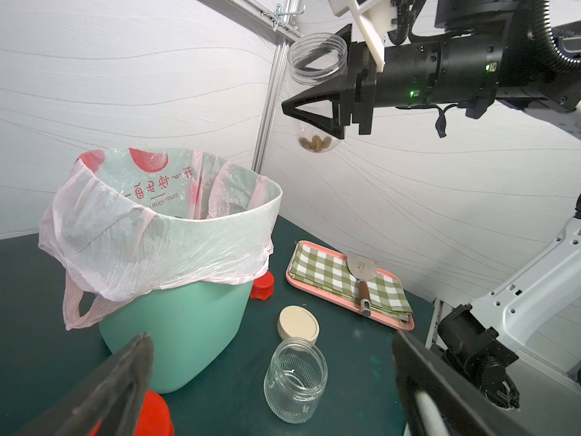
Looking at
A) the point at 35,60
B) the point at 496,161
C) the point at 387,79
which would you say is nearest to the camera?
the point at 387,79

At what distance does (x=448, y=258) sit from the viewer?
0.698 metres

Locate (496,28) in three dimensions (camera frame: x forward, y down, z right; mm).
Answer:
(219, -153, 176)

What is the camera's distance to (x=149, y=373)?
0.093 m

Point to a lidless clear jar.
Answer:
(308, 49)

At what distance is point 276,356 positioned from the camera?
1.164 ft

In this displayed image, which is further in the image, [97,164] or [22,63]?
[22,63]

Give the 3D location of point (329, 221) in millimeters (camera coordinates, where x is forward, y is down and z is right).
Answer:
(874, 8, 134)

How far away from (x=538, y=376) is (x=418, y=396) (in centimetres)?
75.2

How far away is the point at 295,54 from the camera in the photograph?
0.837 ft

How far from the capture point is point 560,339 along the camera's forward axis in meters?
0.600

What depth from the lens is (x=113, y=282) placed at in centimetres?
21.0

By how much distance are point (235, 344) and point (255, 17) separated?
78.3 centimetres

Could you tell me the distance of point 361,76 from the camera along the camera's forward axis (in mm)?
228

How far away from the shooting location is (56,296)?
38.2 centimetres

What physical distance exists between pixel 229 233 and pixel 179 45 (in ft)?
1.837

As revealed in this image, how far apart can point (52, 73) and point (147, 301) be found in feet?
1.543
